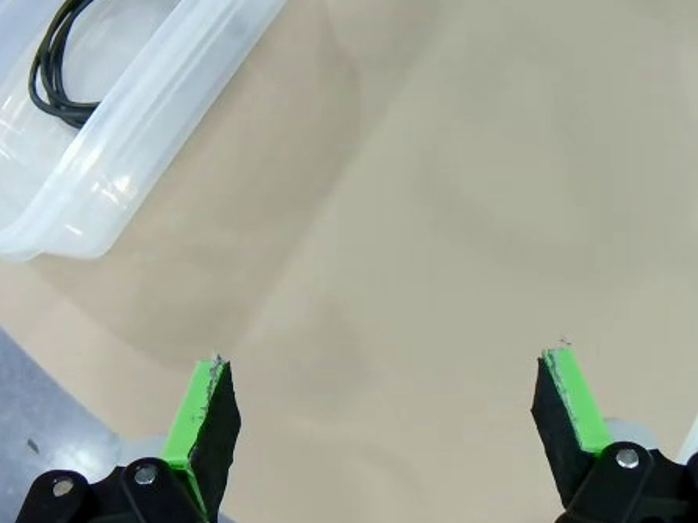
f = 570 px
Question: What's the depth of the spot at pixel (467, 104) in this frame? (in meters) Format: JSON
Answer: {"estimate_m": 0.370}

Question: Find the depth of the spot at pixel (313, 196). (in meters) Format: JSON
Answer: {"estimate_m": 0.366}

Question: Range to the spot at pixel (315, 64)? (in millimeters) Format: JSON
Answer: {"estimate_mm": 385}

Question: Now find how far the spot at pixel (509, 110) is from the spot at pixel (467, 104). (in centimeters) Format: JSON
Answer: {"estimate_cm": 3.0}

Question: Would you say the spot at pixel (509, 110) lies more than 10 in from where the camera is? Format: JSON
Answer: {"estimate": true}

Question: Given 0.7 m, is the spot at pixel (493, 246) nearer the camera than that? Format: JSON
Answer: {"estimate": true}

